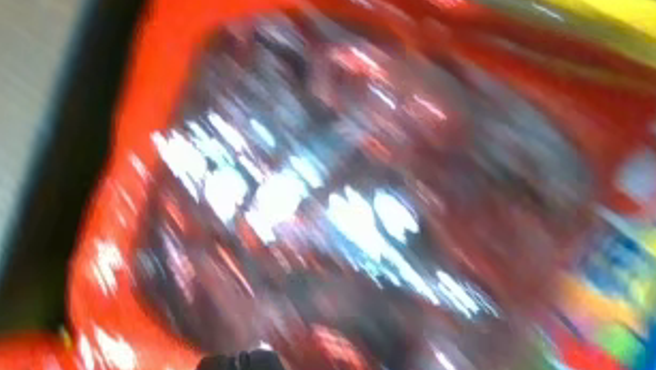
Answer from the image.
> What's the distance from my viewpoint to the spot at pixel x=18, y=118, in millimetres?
About 233 mm.
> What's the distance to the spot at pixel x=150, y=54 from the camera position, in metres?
About 0.135 m.
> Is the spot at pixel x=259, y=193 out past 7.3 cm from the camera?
Yes.
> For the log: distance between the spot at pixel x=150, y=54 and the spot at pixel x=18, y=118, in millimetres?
About 123 mm.
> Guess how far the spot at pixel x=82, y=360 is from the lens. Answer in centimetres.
About 14.0 cm.
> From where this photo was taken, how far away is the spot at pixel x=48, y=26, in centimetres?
About 22.6 cm.
